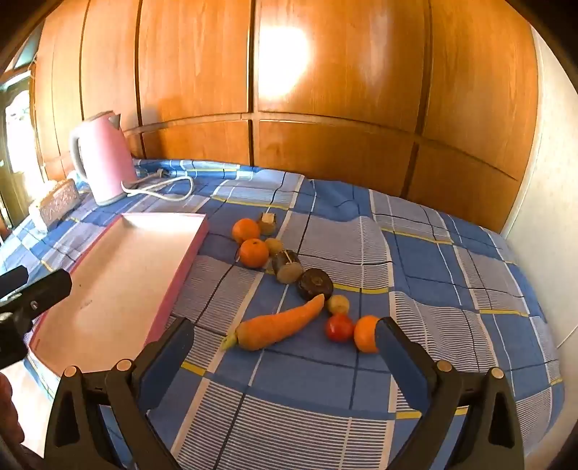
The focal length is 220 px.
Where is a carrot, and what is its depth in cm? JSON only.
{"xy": [255, 333], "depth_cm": 19.3}
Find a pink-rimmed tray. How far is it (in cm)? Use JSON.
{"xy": [129, 276], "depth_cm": 25.7}
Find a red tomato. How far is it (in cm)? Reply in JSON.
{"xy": [340, 327], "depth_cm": 20.6}
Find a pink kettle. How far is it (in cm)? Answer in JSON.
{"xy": [109, 167], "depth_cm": 39.5}
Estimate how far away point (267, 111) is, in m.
0.441
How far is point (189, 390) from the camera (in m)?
0.160
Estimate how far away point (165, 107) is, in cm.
45.6
